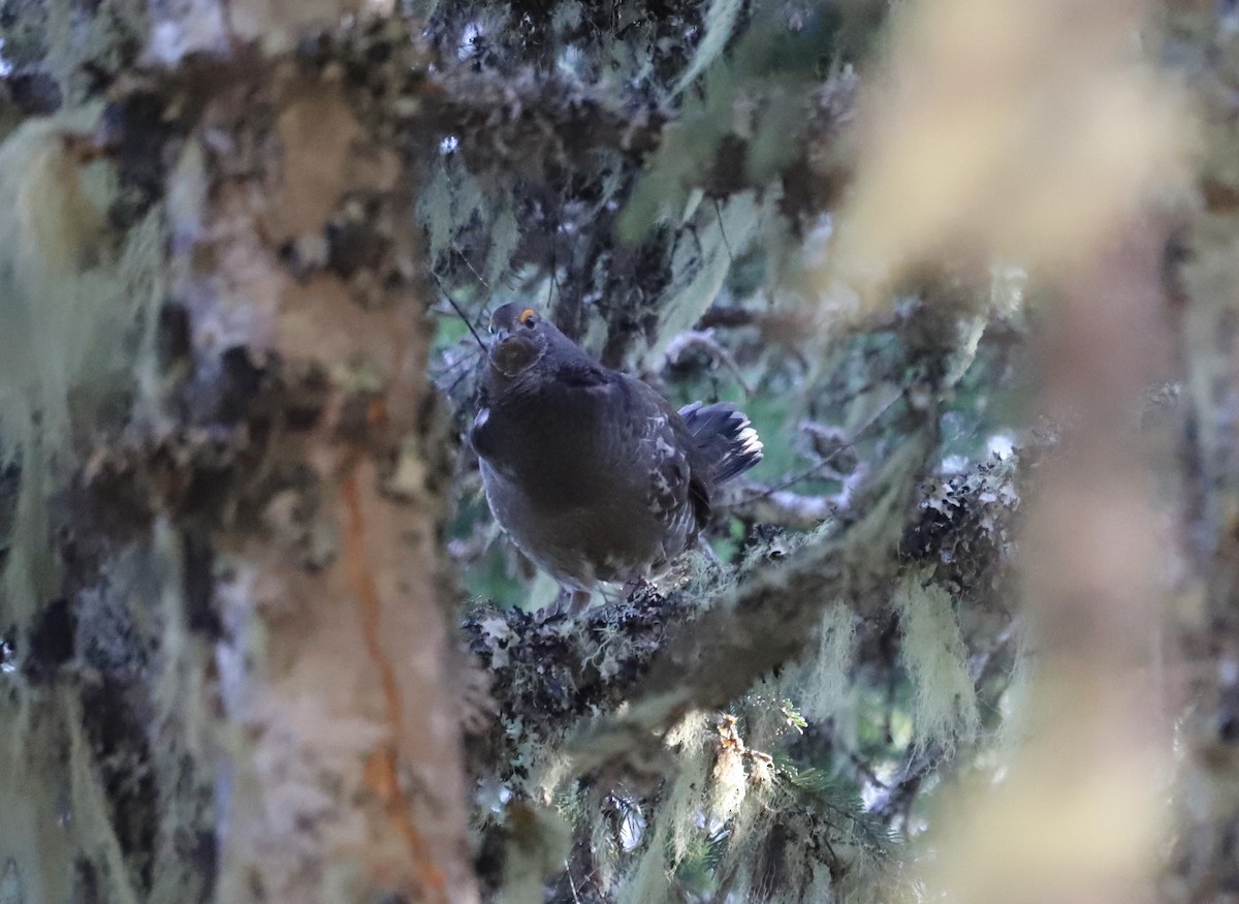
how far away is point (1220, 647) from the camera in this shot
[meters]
1.361 meters
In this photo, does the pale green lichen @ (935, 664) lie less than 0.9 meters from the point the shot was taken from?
No
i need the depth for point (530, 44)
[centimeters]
203.2 centimeters
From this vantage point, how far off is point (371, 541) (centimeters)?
138.3 centimeters
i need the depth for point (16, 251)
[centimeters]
138.1 centimeters
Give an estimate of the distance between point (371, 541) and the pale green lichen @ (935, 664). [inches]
28.1 inches
